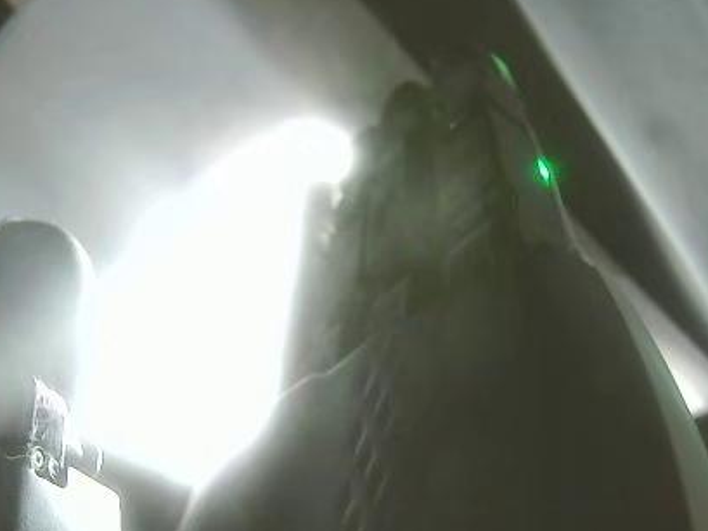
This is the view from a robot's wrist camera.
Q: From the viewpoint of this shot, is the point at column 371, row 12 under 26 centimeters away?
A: No
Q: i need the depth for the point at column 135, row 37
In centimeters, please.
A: About 38.2 centimeters
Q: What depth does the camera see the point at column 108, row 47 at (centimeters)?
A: About 38.8 centimeters
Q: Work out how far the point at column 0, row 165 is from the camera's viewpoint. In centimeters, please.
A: About 44.9 centimeters
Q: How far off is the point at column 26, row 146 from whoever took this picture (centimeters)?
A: About 43.7 centimeters
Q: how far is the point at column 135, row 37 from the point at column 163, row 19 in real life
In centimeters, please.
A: About 2.5 centimeters
